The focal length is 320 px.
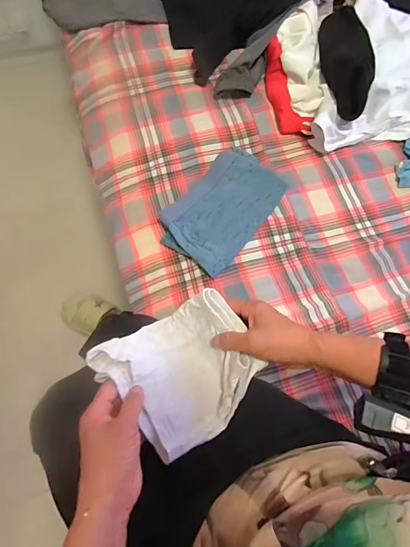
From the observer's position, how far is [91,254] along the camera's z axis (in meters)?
1.068

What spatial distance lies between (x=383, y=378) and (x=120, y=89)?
26.74 inches

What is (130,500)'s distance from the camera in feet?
1.052

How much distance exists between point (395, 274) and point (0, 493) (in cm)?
107.2

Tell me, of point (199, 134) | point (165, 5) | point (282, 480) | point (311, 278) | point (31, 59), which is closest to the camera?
point (282, 480)

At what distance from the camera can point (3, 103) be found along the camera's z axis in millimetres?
1181

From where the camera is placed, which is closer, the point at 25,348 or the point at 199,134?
the point at 199,134

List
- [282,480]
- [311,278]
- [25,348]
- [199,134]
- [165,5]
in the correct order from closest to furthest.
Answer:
[282,480] → [311,278] → [199,134] → [165,5] → [25,348]

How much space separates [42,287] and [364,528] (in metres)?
1.023

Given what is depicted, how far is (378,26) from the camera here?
0.613 m

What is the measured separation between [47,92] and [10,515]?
1.379 metres

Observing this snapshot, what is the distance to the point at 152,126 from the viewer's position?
622 millimetres

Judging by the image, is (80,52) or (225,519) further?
(80,52)

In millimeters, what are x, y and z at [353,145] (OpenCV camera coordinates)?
(302, -262, 625)

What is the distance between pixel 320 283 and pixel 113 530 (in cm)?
42.3

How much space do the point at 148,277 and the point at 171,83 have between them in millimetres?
415

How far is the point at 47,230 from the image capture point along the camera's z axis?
3.553 ft

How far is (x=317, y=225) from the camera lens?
57.5cm

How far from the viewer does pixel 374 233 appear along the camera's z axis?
577 millimetres

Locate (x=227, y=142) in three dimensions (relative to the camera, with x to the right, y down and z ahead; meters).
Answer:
(0.045, -0.258, 0.608)

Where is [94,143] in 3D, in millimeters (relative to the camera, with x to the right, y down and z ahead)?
(-217, -261, 627)

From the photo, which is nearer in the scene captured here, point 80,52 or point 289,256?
point 289,256

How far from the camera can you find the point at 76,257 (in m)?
1.065
